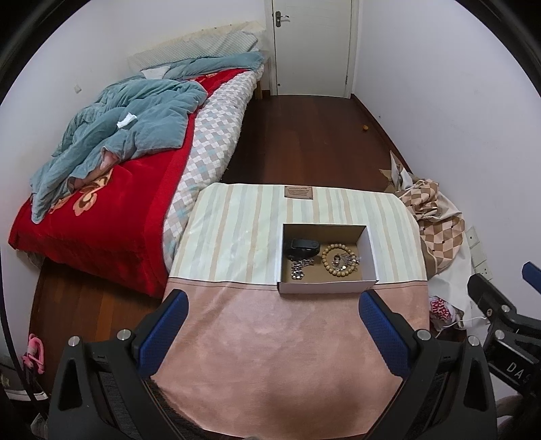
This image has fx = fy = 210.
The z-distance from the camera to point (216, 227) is forty-nine centimetres.
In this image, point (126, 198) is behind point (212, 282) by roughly seven centimetres.
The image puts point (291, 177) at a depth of one hundred twenty-three centimetres.
